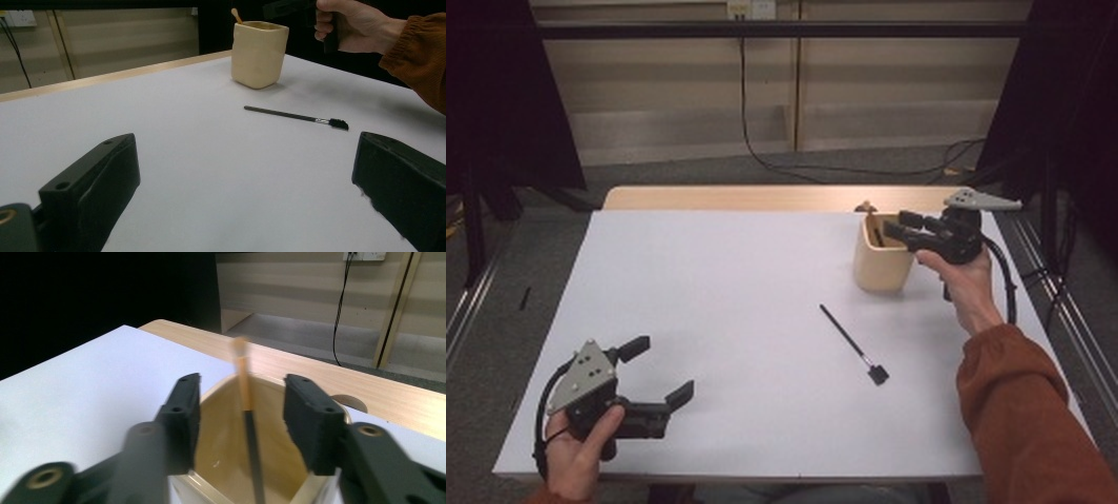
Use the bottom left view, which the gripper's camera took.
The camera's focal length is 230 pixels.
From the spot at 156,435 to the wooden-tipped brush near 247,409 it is 9.5 centimetres.
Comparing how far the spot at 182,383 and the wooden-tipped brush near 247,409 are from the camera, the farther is the wooden-tipped brush near 247,409.
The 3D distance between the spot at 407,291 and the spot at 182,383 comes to 130.1 centimetres.
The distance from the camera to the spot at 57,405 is 35.0 centimetres.
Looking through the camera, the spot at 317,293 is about 125.6 centimetres away.
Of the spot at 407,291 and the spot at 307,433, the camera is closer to the spot at 307,433.
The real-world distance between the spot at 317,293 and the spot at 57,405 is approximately 130.1 centimetres.
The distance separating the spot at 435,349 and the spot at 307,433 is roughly 159.3 centimetres.
